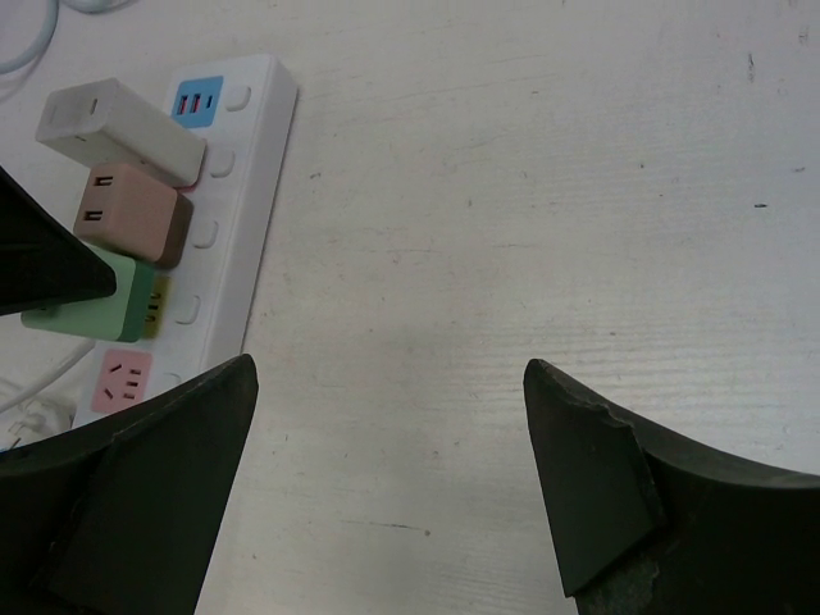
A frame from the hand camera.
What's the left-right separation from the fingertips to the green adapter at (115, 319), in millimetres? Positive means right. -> -130
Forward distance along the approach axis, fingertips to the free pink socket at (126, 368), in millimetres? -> 61
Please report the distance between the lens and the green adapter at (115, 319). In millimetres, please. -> 230
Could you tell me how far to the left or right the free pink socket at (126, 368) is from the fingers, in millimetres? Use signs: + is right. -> -144
